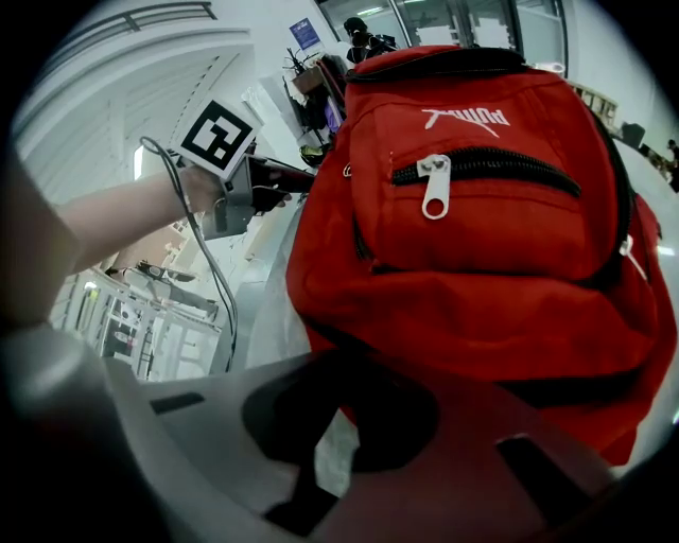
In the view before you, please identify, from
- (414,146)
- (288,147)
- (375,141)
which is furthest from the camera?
(288,147)

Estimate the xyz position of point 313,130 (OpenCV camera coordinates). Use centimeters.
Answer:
(-51.7, -225.7, 207.2)

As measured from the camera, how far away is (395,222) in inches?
3.48

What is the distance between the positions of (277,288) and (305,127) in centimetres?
286.9

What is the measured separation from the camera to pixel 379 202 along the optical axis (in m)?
0.097

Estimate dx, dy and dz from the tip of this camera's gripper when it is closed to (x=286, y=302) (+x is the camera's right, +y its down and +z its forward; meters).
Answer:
(-0.052, -0.021, 0.047)

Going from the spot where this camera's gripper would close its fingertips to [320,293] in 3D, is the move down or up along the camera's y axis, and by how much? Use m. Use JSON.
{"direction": "up", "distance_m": 0.038}

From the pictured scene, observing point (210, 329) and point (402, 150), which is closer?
point (402, 150)

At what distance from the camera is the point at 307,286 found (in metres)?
0.116

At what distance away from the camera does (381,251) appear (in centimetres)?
9.9

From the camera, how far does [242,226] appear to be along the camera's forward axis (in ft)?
0.636

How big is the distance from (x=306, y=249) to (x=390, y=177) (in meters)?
0.089

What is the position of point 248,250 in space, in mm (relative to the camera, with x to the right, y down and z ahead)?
(-1417, -293, 2128)

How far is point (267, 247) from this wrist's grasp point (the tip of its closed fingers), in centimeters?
186.8

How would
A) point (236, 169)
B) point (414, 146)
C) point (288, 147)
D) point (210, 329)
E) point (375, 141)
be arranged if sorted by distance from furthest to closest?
point (288, 147) > point (210, 329) > point (236, 169) > point (375, 141) > point (414, 146)

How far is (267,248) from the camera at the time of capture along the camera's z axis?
1.702 metres

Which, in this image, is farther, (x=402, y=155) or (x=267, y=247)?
(x=267, y=247)

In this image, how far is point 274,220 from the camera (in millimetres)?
2137

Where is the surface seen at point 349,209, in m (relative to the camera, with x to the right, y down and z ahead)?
(0.004, -0.059, 0.148)

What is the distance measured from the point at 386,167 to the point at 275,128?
9.655ft

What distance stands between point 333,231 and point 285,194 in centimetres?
13.0

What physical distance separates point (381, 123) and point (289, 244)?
17.0 centimetres

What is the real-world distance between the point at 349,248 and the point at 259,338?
0.131 m

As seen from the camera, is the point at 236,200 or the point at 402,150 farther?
the point at 236,200

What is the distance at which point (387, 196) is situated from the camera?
0.092 meters

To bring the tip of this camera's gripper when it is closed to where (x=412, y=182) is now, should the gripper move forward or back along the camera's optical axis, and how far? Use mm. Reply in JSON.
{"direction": "back", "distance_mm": 24}

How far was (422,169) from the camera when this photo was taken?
0.077 metres
